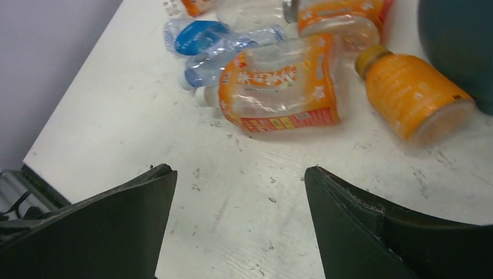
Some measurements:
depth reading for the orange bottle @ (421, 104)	22 cm
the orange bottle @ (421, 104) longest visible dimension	12 cm
